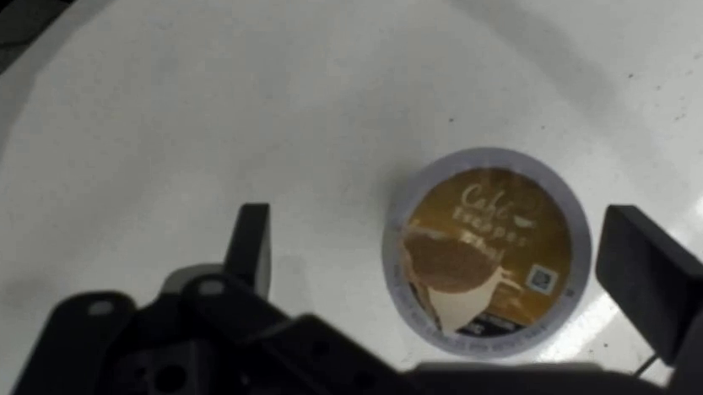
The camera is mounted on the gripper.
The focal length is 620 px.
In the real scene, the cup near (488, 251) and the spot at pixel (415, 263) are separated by 18mm, point to point.
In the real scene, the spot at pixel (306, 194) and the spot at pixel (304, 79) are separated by 36mm, point to point.
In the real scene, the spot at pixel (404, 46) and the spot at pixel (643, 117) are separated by 78mm, point to point.
